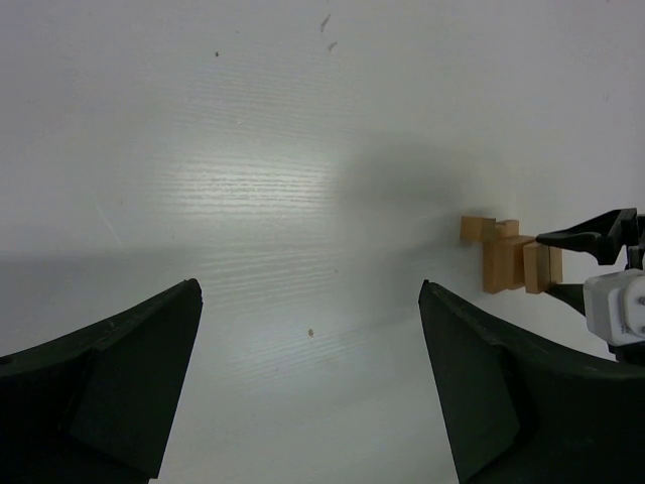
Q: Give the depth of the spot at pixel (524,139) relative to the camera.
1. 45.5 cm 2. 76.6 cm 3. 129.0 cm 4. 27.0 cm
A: 1
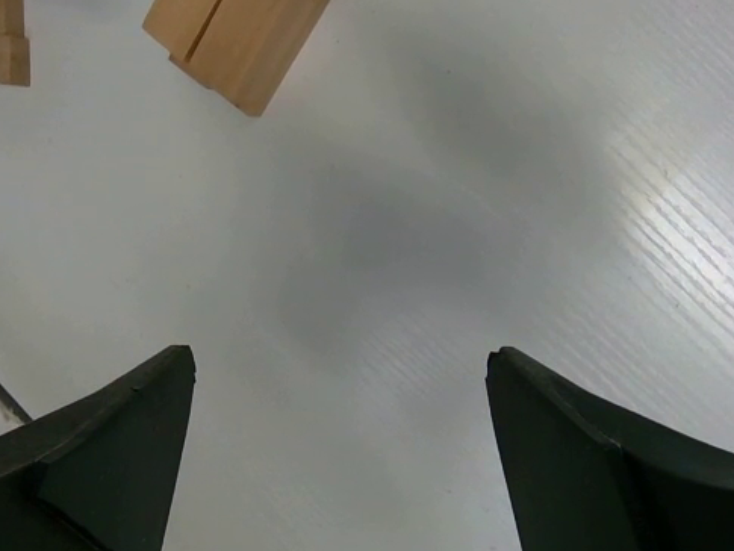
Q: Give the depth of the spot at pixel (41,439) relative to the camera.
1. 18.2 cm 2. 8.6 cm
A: 2
